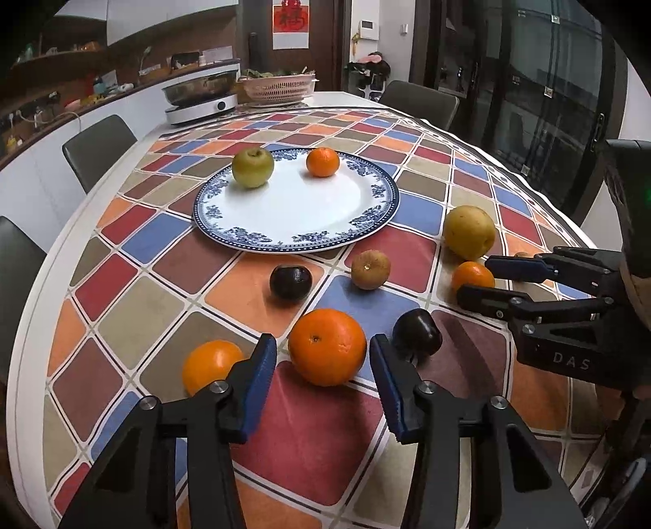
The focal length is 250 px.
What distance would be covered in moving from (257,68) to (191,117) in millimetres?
1720

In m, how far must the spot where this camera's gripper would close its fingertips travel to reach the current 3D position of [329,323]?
0.017

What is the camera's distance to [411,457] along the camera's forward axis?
3.94 inches

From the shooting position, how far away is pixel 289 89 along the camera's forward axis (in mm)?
587

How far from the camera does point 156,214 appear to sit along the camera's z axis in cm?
24.3

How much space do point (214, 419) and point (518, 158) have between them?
1.590 metres

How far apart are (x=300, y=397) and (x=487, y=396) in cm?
11.6

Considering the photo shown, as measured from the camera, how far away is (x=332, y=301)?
16.8 cm

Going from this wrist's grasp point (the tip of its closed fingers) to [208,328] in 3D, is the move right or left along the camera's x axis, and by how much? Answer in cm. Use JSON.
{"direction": "left", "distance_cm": 7.5}

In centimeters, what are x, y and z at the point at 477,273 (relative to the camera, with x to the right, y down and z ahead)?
(10.9, -0.2, 15.1)

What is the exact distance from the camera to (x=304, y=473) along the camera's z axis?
9.6cm

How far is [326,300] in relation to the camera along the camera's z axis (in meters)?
0.169

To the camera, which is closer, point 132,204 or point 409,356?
point 409,356

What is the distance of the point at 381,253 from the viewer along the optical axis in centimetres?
16.6

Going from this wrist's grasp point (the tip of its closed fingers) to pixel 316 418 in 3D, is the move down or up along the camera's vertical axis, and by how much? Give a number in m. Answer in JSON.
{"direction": "down", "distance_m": 0.040}

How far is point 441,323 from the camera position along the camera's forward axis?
15.6 cm

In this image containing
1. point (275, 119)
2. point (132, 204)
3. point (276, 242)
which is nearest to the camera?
point (276, 242)

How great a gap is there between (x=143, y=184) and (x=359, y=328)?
1.286 ft

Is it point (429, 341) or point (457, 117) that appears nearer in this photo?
point (429, 341)

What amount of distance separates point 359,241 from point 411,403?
0.155 metres

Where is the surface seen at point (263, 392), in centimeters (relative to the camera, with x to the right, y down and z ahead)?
(-2.4, 4.7, 9.2)

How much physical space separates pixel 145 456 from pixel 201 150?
18.79 inches

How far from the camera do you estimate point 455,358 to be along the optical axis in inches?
5.44

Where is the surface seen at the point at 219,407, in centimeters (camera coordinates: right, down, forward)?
(-3.4, 4.3, 6.9)

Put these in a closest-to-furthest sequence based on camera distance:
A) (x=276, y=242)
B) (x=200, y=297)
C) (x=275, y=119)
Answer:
(x=200, y=297) → (x=276, y=242) → (x=275, y=119)

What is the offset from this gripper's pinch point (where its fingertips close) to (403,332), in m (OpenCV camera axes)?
(0.045, -0.004, 0.001)

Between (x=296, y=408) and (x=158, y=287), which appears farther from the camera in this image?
(x=158, y=287)
